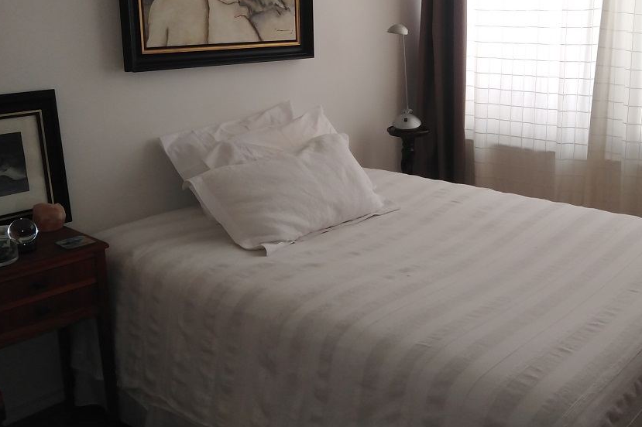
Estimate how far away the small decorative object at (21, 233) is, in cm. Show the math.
Edge pixels: (23, 217), (23, 253)
Real span ≈ 11.1 cm
Span in pixels = 253 - 217 = 36 px
Focal length ≈ 730 px
Depth = focal length × real span / span in pixels = 730 × 11.1 / 36 = 225.1 cm
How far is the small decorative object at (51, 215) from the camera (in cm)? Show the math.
Edge pixels: (32, 217), (66, 217)
Real span ≈ 11.6 cm
Span in pixels = 66 - 32 = 34 px
Depth = focal length × real span / span in pixels = 730 × 11.6 / 34 = 249.1 cm
